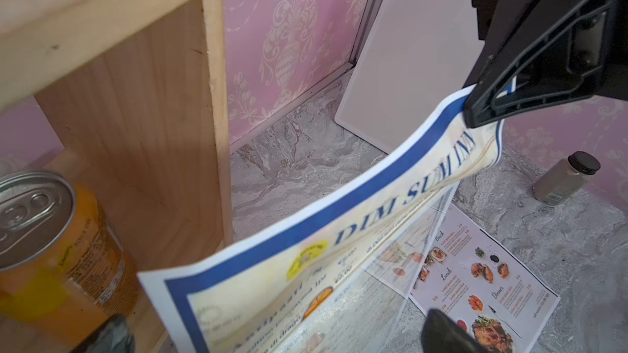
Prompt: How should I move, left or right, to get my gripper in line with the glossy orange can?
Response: left

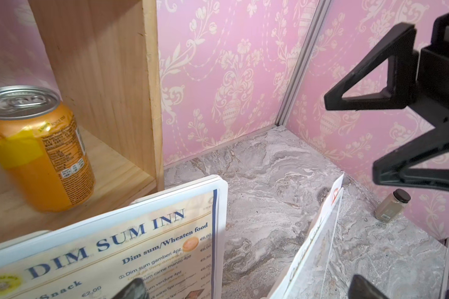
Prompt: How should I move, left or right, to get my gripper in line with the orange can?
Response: left

